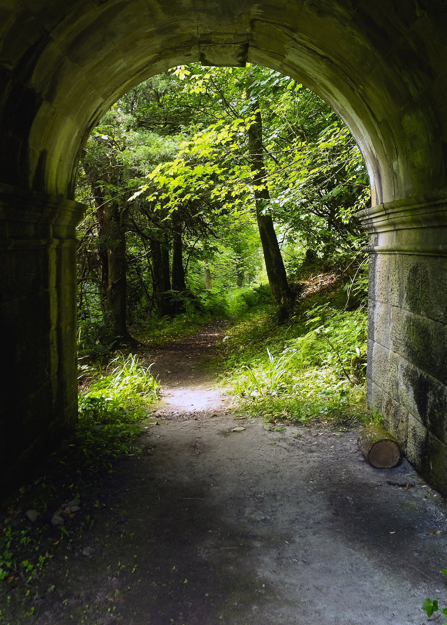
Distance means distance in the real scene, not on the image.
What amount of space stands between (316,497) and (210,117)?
985 cm

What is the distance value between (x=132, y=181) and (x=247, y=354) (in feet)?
15.5

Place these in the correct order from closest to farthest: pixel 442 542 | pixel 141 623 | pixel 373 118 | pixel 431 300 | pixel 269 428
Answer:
pixel 141 623, pixel 442 542, pixel 431 300, pixel 373 118, pixel 269 428

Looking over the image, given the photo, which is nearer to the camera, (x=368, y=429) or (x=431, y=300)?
(x=431, y=300)

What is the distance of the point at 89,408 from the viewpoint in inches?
205

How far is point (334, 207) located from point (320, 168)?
140 inches

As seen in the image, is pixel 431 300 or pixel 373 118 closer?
pixel 431 300

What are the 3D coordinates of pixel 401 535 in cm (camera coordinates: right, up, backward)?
(129, -163, -287)

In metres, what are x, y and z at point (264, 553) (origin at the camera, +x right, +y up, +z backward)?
(0.29, -1.69, -2.77)

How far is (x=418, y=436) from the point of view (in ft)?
11.8

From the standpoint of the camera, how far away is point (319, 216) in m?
10.2

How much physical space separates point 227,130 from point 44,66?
4.94 m

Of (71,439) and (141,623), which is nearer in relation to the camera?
(141,623)

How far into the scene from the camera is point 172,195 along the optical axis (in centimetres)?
765

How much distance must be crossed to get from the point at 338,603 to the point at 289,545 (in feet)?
1.84

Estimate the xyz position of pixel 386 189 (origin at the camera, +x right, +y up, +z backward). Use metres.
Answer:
(1.75, 1.32, -4.23)

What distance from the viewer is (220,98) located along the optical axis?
10.4m

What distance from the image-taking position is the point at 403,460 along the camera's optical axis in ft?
12.7

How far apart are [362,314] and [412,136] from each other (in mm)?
4598

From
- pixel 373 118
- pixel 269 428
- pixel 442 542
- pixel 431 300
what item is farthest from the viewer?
pixel 269 428

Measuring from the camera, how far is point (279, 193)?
9.01 meters

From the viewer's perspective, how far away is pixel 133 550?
9.16 feet

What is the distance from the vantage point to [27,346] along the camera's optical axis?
3.62 meters
